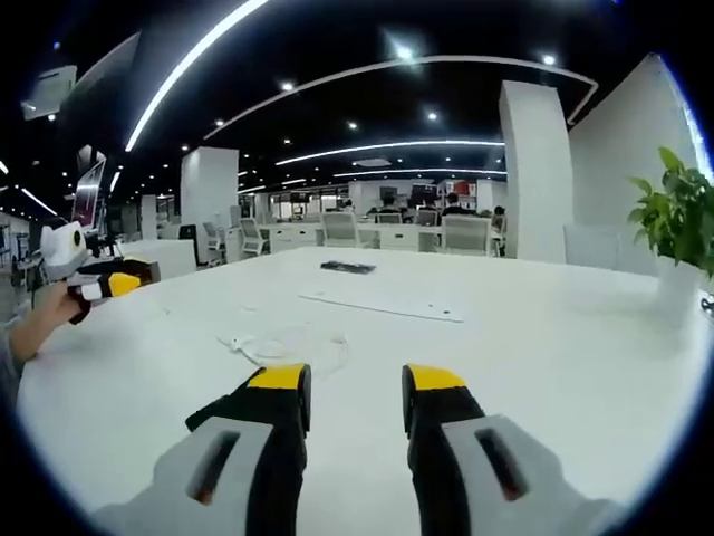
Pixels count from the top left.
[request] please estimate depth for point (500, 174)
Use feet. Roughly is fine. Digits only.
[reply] 14
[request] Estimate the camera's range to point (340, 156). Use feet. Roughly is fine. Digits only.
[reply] 16
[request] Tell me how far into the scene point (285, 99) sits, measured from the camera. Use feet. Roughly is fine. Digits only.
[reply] 9
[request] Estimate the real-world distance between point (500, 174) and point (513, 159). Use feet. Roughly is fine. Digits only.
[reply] 9
